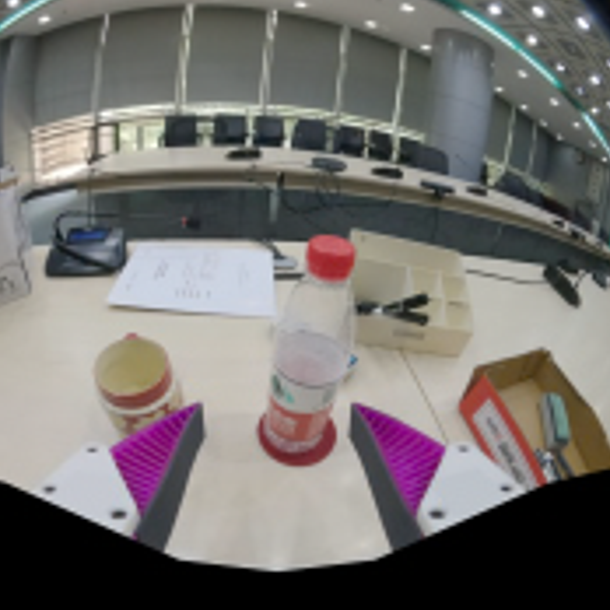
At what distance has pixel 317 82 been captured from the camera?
4.125 meters

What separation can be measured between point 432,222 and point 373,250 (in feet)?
6.078

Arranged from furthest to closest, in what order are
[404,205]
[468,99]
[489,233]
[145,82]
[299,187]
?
[145,82] > [468,99] > [489,233] > [404,205] > [299,187]

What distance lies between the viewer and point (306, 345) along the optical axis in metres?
0.209

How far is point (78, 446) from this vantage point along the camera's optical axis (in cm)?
24.3

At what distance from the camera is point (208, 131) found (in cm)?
382.2

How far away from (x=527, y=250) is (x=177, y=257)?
3.315m

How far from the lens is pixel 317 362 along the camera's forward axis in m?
0.214

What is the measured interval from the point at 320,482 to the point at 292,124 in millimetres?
5260

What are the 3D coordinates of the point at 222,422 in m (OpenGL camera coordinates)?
(-0.092, -0.135, -0.323)

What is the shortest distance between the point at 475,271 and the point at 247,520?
83.1 centimetres

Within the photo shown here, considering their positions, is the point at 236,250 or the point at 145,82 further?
the point at 145,82

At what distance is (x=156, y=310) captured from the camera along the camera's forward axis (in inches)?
18.12

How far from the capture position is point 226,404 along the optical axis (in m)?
0.345

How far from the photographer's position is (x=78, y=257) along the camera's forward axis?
0.500 m

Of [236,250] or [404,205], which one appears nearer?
[236,250]

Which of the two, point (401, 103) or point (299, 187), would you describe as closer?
point (299, 187)

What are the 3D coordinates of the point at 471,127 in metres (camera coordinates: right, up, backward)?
(2.370, 2.380, -3.206)

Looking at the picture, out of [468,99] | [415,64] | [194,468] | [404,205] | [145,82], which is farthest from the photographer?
[415,64]

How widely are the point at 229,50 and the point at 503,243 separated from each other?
4.595 metres

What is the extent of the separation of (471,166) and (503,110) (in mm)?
3838

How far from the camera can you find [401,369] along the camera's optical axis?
1.431 feet

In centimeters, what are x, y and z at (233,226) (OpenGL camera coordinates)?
(-45.7, 50.7, -188.5)
